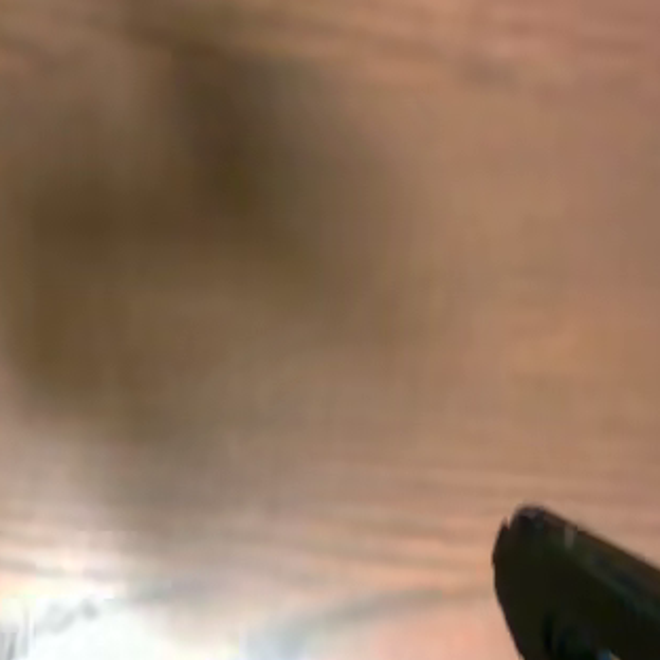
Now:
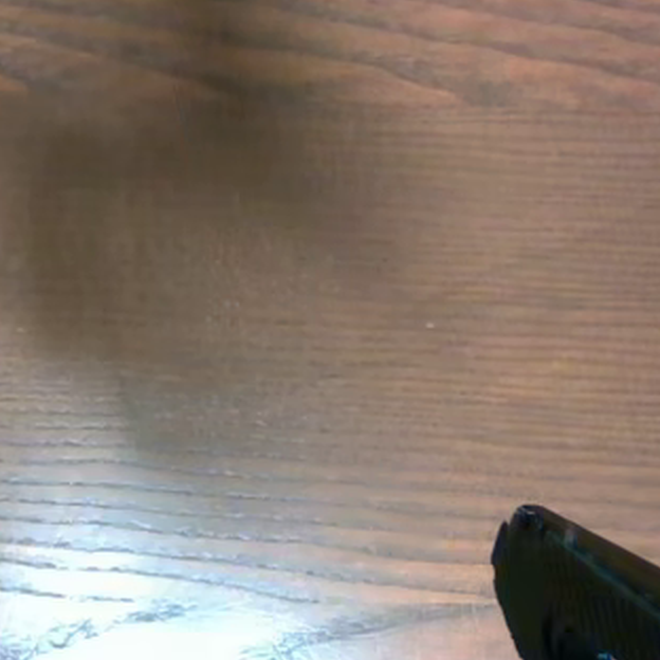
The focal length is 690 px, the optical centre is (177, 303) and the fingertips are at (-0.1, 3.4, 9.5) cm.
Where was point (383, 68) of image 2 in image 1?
[381, 44]
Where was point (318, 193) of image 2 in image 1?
[320, 167]
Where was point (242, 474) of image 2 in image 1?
[244, 452]
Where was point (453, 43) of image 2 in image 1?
[451, 20]
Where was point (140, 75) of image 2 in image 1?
[141, 51]
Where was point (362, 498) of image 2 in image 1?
[367, 474]
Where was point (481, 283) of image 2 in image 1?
[484, 256]
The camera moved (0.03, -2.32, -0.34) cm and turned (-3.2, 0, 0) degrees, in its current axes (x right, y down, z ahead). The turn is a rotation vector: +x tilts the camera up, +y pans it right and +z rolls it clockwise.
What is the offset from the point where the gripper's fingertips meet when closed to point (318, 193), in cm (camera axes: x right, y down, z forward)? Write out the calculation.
Match in image 1: (320, 167)
Lens distortion: small
With the camera's turn undone = (320, 167) rotated by (3.2, 0, 0) degrees = (322, 126)
Disparity in y = 126 - 193 = -67 px
Pixels from centre = 126 - 303 = -177 px
Depth = (focal length * move down - pixels from centre * move ahead) / disparity = (690 * (-2.32) - (-177) * (-0.34)) / (-67) = (-1600.8 - 60.18) / (-67) = -1660.98 / (-67) = 24.8 cm
Right of the camera = (x - centre x) * depth / focal length = (318 - 177) * 24.8 / 690 = 5.1 cm
Down from the camera = (y - centre y) * depth / focal length = (193 - 303) * 24.8 / 690 = -4.0 cm
Offset = (right, down, depth) - fingertips = (5.1, -4.0, 24.8) - (-0.1, 3.4, 9.5) = (5.2, -7.4, 15.3) cm
If I closed now, would that point be between the fingertips? no
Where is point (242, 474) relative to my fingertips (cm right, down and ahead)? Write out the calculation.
Match in image 1: (244, 452)
Lens distortion: small
With the camera's turn undone = (244, 452) rotated by (3.2, 0, 0) degrees = (243, 412)
Disparity in y = 412 - 474 = -62 px
Pixels from centre = 412 - 303 = 109 px
Depth = (focal length * move down - pixels from centre * move ahead) / disparity = (690 * (-2.32) - 109 * (-0.34)) / (-62) = (-1600.8 - (-37.06)) / (-62) = -1563.74 / (-62) = 25.2 cm
Right of the camera = (x - centre x) * depth / focal length = (242 - 177) * 25.2 / 690 = 2.4 cm
Down from the camera = (y - centre y) * depth / focal length = (474 - 303) * 25.2 / 690 = 6.2 cm
Offset = (right, down, depth) - fingertips = (2.4, 6.2, 25.2) - (-0.1, 3.4, 9.5) = (2.5, 2.8, 15.7) cm
If I closed now, would that point be between the fingertips? no
